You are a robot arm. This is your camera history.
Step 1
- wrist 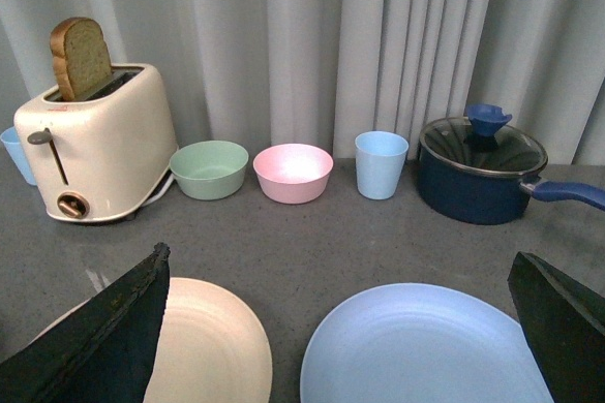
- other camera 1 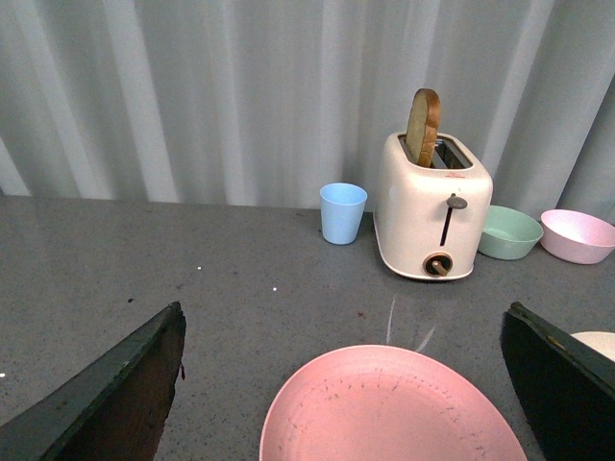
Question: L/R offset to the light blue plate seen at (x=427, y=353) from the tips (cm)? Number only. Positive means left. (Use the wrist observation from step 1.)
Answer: -10.8

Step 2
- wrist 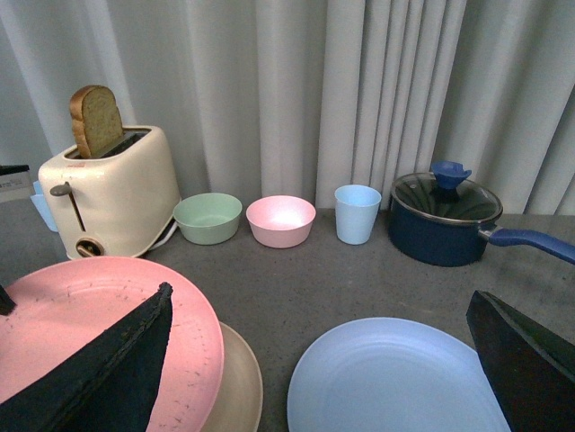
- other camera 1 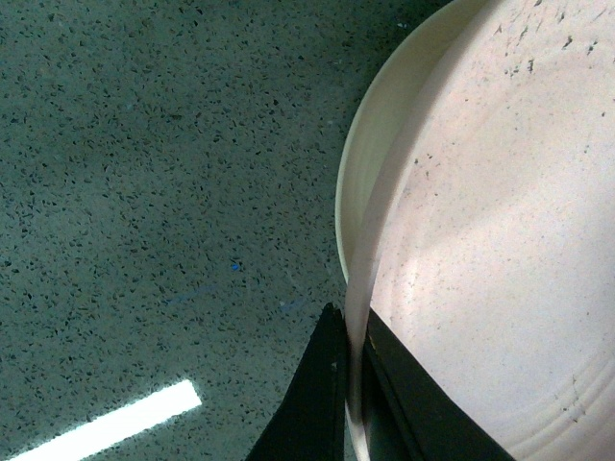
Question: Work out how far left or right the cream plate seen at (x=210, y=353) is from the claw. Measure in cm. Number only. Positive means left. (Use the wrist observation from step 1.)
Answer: 9.3

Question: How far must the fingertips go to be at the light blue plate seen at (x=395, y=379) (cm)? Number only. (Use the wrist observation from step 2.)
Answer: 33.4

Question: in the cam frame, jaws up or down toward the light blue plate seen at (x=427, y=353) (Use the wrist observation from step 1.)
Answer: down

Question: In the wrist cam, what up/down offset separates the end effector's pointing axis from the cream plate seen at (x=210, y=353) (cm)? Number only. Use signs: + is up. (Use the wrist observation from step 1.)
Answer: -26.4

